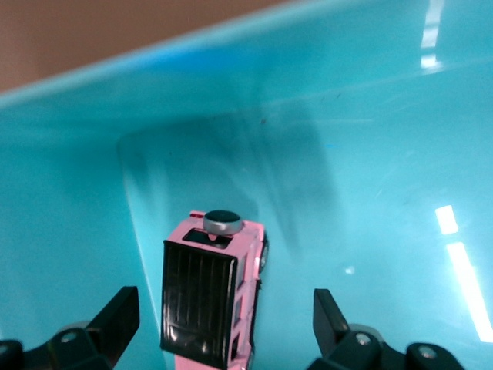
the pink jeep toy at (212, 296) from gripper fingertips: 11 mm
